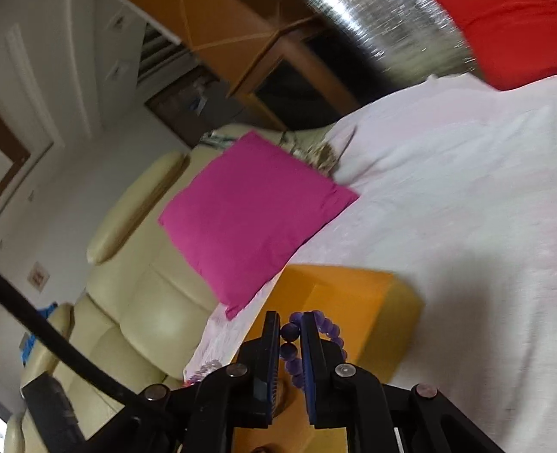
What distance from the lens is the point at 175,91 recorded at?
4269mm

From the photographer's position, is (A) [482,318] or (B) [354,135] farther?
(B) [354,135]

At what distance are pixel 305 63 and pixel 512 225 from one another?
0.820 m

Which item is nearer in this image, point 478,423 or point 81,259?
point 478,423

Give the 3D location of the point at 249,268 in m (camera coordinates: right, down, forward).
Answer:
(-0.060, 0.087, 0.544)

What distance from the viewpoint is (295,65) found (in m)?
0.805

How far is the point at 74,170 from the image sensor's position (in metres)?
3.181

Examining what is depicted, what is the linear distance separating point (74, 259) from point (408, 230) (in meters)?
4.193

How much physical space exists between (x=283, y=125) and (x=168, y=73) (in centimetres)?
444.8

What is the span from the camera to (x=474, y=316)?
7.14 inches

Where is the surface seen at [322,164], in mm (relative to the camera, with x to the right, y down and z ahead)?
(106, -154, 628)

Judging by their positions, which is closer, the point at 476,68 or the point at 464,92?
the point at 464,92

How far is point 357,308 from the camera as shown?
0.297m

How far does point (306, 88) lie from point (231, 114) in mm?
3893

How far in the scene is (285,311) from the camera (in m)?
0.372

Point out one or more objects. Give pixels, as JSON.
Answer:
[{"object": "purple bead bracelet", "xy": [327, 329]}]

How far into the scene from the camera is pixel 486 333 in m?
0.161

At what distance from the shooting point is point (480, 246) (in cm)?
22.4
